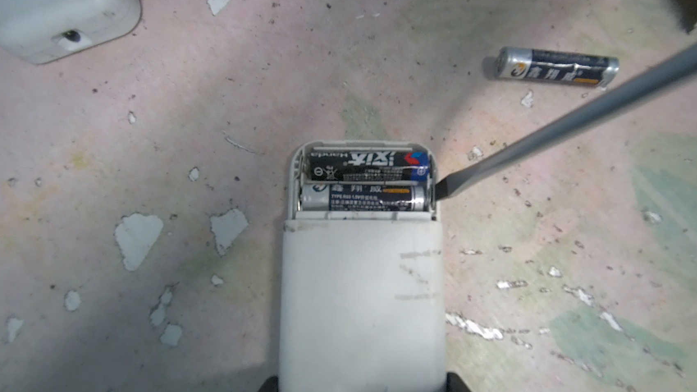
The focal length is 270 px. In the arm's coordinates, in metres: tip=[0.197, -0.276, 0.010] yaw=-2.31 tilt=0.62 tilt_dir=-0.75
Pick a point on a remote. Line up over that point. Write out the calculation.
Remote: at (361, 299)
Spot straight below the gripper: (357, 388)
Error right in the picture ≈ 0.001 m
Error up in the picture ≈ 0.028 m
Picture right, in the arm's axes = (cos(yaw), sin(yaw)) = (cos(-2.31), sin(-2.31)) = (-0.674, -0.739)
Picture up, in the arm's axes = (-sin(yaw), cos(yaw)) = (0.739, -0.674)
Move = error right × picture right + error up × picture up = 0.001 × (-0.674, -0.739) + 0.028 × (0.739, -0.674) = (0.020, -0.020) m
Goal = tip + move = (0.197, -0.276) + (0.020, -0.020) = (0.217, -0.296) m
Length of the move = √(0.020² + (-0.020)²) = 0.028 m
Lined up before moving (within 0.02 m)? 0.028 ≥ 0.02, so no
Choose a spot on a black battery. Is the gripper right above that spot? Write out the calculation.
Black battery: at (367, 166)
Spot straight below the gripper: (357, 388)
Error right in the picture ≈ 0.004 m
Error up in the picture ≈ 0.070 m
Picture right, in the arm's axes = (cos(yaw), sin(yaw)) = (cos(-2.31), sin(-2.31)) = (-0.674, -0.739)
Picture up, in the arm's axes = (-sin(yaw), cos(yaw)) = (0.739, -0.674)
Move = error right × picture right + error up × picture up = 0.004 × (-0.674, -0.739) + 0.070 × (0.739, -0.674) = (0.049, -0.050) m
Goal = tip + move = (0.197, -0.276) + (0.049, -0.050) = (0.246, -0.326) m
Length of the move = √(0.049² + (-0.050)²) = 0.070 m
Lined up (within 0.02 m)? 0.070 ≥ 0.02, so no
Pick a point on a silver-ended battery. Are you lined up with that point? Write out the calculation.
Silver-ended battery: at (363, 199)
Spot straight below the gripper: (357, 388)
Error right in the picture ≈ 0.002 m
Error up in the picture ≈ 0.059 m
Picture right, in the arm's axes = (cos(yaw), sin(yaw)) = (cos(-2.31), sin(-2.31)) = (-0.674, -0.739)
Picture up, in the arm's axes = (-sin(yaw), cos(yaw)) = (0.739, -0.674)
Move = error right × picture right + error up × picture up = 0.002 × (-0.674, -0.739) + 0.059 × (0.739, -0.674) = (0.042, -0.041) m
Goal = tip + move = (0.197, -0.276) + (0.042, -0.041) = (0.239, -0.317) m
Length of the move = √(0.042² + (-0.041)²) = 0.059 m
Lined up (within 0.02 m)? 0.059 ≥ 0.02, so no
